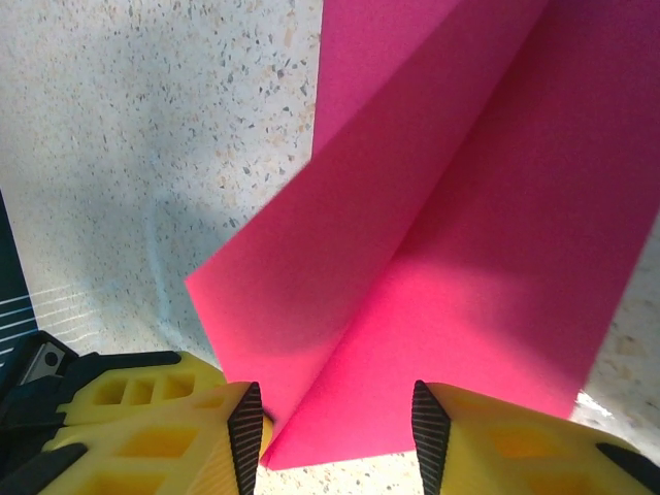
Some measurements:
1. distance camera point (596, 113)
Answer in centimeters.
8.0 centimeters
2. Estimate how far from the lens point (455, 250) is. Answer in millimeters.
107 millimeters
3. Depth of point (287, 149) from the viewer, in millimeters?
143 millimeters
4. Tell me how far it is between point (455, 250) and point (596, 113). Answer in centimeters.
4.4 centimeters
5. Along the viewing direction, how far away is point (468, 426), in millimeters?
67 millimeters
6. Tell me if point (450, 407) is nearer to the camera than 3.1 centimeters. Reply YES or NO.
NO
